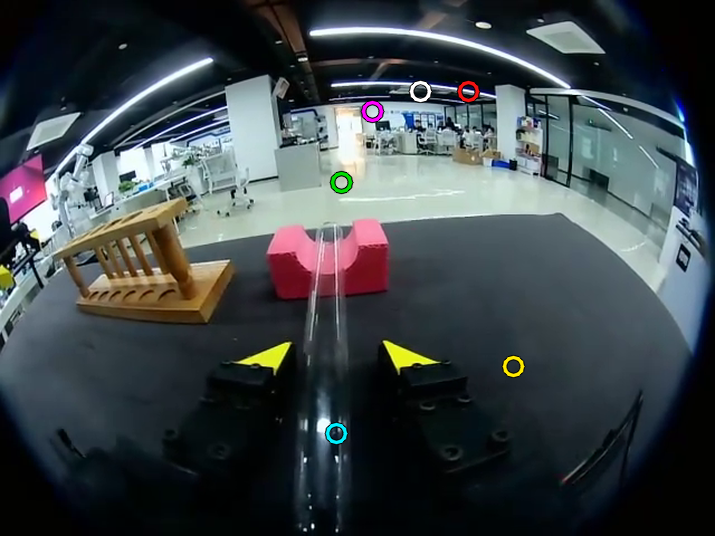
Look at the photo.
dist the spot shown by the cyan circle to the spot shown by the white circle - 22.6ft.
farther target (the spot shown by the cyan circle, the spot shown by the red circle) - The spot shown by the red circle.
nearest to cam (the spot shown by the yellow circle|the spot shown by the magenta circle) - The spot shown by the yellow circle.
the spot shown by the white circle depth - 15.8ft.
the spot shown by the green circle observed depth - 12.2ft.
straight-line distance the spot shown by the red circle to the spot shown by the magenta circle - 9.1ft.
